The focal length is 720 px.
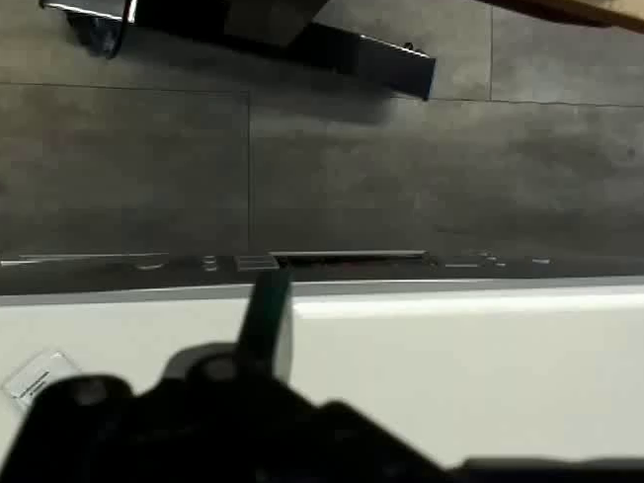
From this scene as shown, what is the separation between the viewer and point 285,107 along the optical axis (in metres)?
1.351

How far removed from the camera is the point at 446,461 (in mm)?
468

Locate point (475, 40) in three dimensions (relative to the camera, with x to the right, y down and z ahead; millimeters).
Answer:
(305, -398, 1425)

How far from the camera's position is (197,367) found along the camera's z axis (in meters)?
0.117

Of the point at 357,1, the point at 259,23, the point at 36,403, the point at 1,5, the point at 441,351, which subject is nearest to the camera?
the point at 36,403

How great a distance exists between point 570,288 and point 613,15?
9.64 inches

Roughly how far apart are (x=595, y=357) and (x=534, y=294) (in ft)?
0.203

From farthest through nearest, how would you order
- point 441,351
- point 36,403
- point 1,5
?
point 1,5
point 441,351
point 36,403

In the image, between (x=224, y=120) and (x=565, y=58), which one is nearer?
(x=224, y=120)

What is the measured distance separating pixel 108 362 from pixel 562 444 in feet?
0.979

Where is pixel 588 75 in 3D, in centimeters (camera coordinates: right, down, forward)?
(55.4, -34.5, 148.6)

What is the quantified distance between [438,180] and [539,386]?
0.979 m

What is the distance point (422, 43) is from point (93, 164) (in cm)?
65.6

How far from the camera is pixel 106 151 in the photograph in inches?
50.81

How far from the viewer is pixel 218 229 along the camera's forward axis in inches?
52.91

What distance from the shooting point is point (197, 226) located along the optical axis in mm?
1336

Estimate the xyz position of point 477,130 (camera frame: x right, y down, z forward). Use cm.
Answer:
(31.2, -22.2, 143.8)

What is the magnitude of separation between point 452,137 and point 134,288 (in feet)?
3.558

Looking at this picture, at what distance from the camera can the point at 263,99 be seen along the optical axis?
134.0 cm

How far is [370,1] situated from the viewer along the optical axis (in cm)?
137.3

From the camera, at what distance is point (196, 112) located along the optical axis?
131.6 centimetres

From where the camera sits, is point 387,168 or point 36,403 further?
point 387,168

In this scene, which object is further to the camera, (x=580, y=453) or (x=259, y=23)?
(x=259, y=23)
